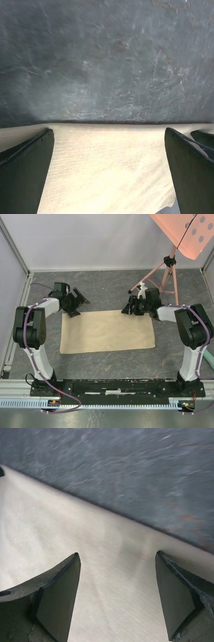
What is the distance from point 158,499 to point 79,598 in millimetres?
137

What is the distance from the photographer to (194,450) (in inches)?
5.12

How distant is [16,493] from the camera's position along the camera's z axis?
0.950 feet

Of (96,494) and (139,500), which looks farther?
(96,494)

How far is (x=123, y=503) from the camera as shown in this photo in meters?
0.17

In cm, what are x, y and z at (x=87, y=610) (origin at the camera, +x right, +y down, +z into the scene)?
(-2.1, 8.1, 20.8)

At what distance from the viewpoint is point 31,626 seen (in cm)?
6.9

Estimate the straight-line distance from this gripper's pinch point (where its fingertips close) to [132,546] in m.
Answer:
0.02

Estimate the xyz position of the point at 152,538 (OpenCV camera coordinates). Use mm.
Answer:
(37, 3, 155)

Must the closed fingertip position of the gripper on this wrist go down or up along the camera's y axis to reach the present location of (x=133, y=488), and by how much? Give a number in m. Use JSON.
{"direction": "up", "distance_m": 0.057}

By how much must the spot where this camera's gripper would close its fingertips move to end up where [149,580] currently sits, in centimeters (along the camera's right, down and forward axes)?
(2.7, 2.1, 1.0)

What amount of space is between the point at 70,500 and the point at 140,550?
0.10 metres

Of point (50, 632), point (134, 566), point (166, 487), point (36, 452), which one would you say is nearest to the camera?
point (50, 632)

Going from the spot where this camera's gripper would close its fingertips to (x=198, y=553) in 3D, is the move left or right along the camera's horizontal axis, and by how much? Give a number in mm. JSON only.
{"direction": "right", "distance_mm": 57}

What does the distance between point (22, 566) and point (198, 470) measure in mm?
262

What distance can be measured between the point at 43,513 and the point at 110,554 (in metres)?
0.11

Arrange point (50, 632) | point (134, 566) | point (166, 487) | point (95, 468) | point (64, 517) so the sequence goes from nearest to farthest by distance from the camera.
point (50, 632) → point (166, 487) → point (134, 566) → point (95, 468) → point (64, 517)

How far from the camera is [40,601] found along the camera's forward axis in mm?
76

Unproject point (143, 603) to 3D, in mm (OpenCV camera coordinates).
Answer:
(32, 59, 163)

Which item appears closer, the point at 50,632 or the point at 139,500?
the point at 50,632

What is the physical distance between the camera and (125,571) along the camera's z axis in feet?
0.57

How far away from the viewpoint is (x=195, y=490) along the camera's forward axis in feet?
0.43

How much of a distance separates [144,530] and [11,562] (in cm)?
24.3

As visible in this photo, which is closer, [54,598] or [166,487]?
[54,598]

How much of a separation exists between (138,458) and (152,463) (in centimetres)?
1.5

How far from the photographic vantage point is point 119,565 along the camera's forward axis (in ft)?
0.58

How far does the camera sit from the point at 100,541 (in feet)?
0.62
